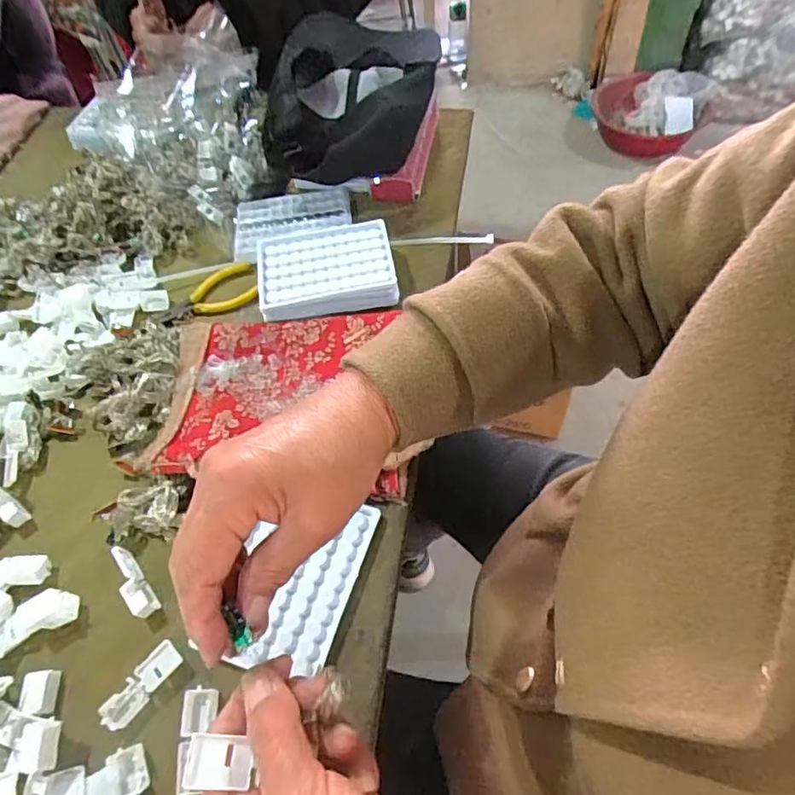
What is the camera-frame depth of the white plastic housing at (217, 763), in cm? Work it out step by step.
Edges: (183, 765), (254, 765)
True span parallel to the image plane ≈ 3.0 cm
Apparent span = 254 - 183 = 71 px
Focal length ≈ 540 px
Depth = focal length × true span / apparent span = 540 × 3.0 / 71 = 22.8 cm
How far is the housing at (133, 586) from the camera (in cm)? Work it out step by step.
Edges: (111, 547), (150, 616)
True span parallel to the image plane ≈ 5.7 cm
Apparent span = √((150 - 111)² + (616 - 547)²) = 79 px
Depth = focal length × true span / apparent span = 540 × 5.7 / 79 = 39.0 cm
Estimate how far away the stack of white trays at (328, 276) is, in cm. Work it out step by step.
Edges: (257, 282), (393, 261)
True span parallel to the image plane ≈ 13.5 cm
Apparent span = √((393 - 257)² + (282 - 261)²) = 138 px
Depth = focal length × true span / apparent span = 540 × 13.5 / 138 = 52.8 cm
